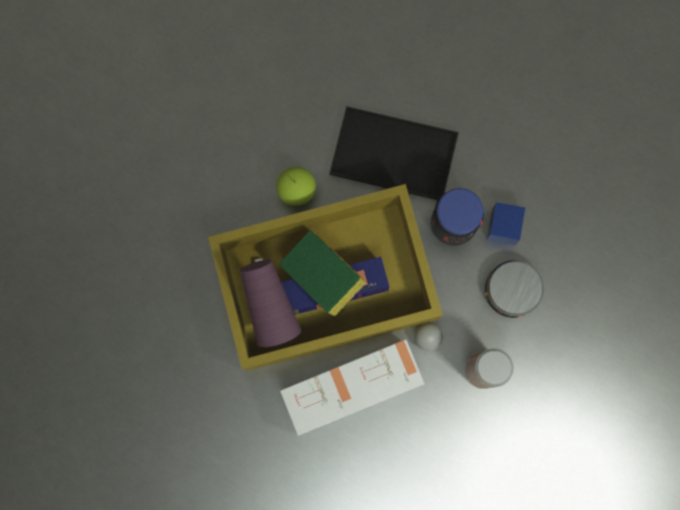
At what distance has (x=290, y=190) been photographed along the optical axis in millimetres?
1479

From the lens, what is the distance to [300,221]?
4.768ft

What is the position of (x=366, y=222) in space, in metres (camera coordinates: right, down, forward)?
(0.040, -0.050, 1.522)

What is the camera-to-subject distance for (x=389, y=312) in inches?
59.03

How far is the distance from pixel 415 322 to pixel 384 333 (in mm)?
71

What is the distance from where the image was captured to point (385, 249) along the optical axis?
4.968 feet

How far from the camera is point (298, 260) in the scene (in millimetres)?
1452

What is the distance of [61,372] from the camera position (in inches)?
58.97

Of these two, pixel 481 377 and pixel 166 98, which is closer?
pixel 481 377

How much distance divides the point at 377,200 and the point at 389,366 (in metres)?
0.243

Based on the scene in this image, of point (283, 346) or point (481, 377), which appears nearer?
point (481, 377)

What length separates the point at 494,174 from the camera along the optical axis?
1533 millimetres

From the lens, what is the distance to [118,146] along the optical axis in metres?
1.551

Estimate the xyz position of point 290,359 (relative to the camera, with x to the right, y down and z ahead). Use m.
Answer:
(-0.074, 0.156, 1.479)

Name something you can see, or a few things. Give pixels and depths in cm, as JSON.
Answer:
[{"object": "tray", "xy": [393, 153], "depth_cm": 153.8}, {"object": "can", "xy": [489, 369], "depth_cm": 135.3}, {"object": "ball", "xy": [428, 336], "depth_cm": 145.3}, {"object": "cup", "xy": [268, 304], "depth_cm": 139.0}]

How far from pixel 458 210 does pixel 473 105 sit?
8.48 inches

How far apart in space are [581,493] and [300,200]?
602mm
